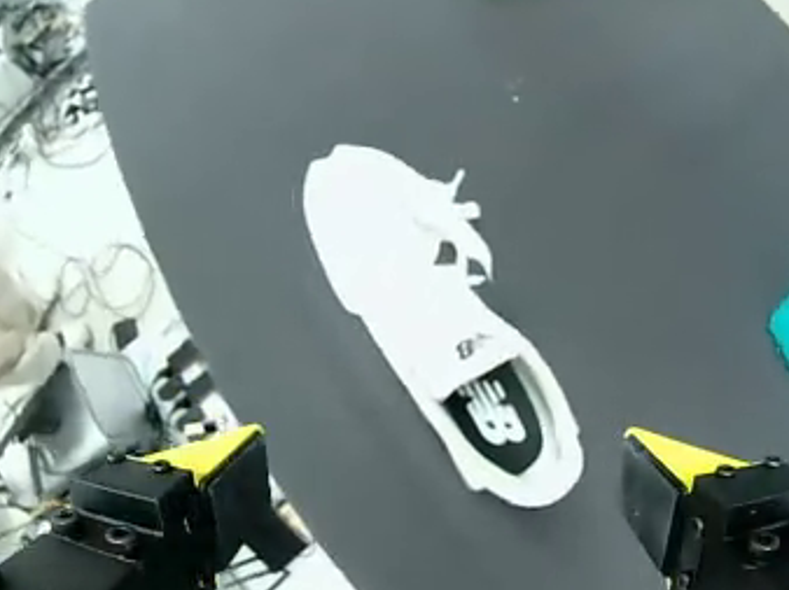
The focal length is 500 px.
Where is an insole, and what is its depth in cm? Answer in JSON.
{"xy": [493, 411], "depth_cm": 32.5}
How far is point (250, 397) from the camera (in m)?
0.371
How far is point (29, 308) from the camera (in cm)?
109.5
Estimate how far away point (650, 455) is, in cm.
9.3
